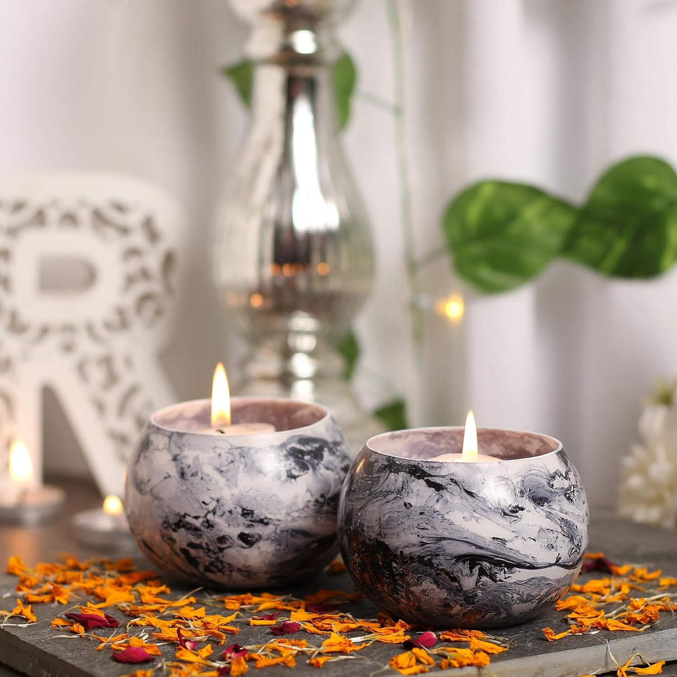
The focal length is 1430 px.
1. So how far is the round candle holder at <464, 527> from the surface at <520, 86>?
~36.5 cm
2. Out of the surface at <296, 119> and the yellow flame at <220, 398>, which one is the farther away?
The surface at <296, 119>
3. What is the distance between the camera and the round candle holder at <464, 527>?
~51.8 cm
